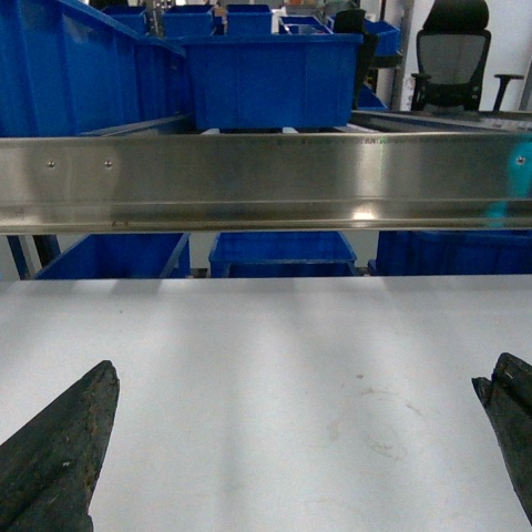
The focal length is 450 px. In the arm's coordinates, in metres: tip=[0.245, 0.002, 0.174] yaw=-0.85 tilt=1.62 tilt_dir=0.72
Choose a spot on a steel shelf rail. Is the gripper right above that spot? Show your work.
Steel shelf rail: at (257, 183)
Where the gripper would land: below the picture
Gap right in the picture: about -0.018 m
Gap up in the picture: about 0.370 m
Picture right, in the arm's axes = (cos(yaw), sin(yaw)) = (cos(-0.85), sin(-0.85)) = (0.660, -0.751)
Picture up, in the arm's axes = (-sin(yaw), cos(yaw)) = (0.751, 0.660)
Move = gap right * picture right + gap up * picture up = -0.018 * (0.660, -0.751) + 0.370 * (0.751, 0.660) = (0.266, 0.258) m
Goal = tip + move = (0.245, 0.002) + (0.266, 0.258) = (0.511, 0.260) m
Distance to move = sqrt(0.266^2 + 0.258^2) = 0.371 m
Lined up (within 0.02 m)? 0.371 >= 0.02, so no
